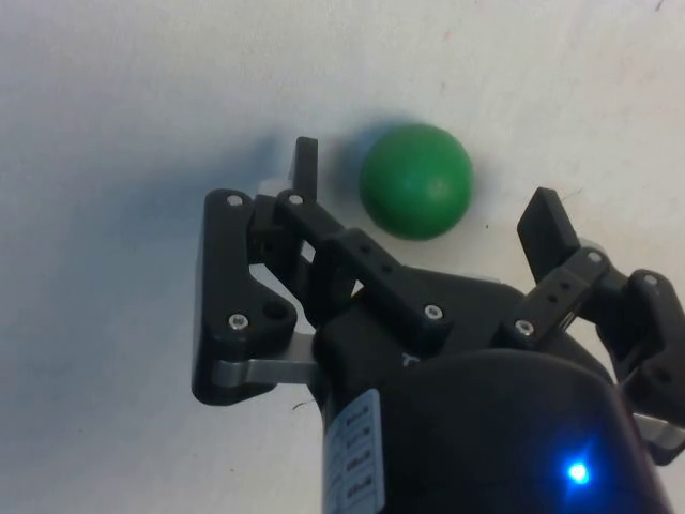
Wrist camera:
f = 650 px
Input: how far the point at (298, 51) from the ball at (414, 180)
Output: approx. 64 millimeters
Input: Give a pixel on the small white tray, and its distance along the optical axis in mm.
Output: I'd need a view that shows the small white tray, and this one doesn't.
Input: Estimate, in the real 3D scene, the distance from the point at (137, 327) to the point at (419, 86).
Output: approx. 172 millimeters
